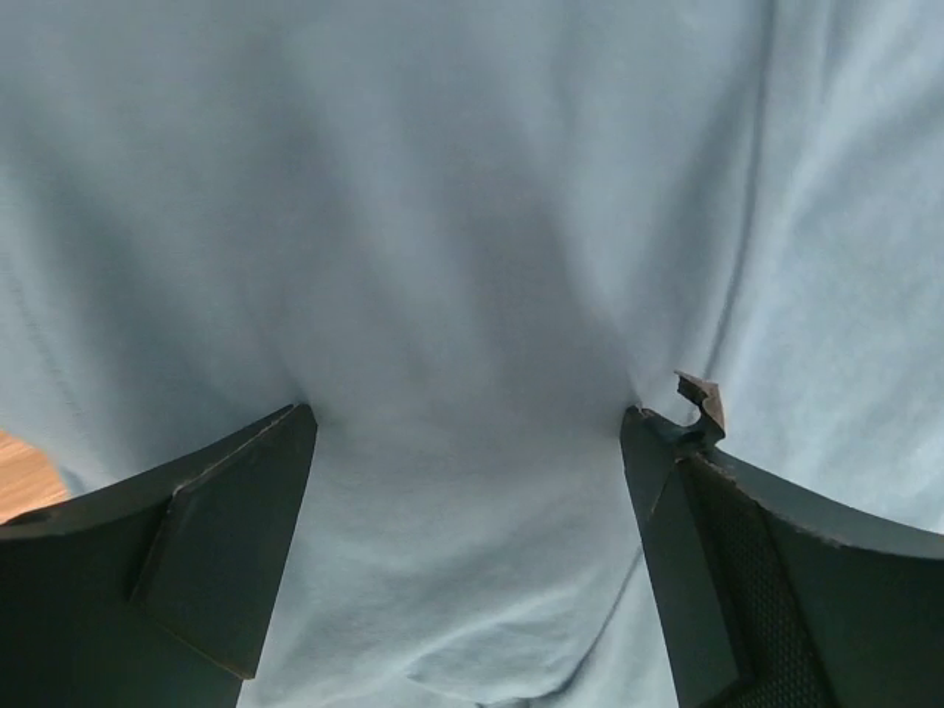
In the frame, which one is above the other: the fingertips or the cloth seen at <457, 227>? The cloth seen at <457, 227>.
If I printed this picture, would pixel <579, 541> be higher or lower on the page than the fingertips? Lower.
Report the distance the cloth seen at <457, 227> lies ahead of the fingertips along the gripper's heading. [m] 0.03 m.
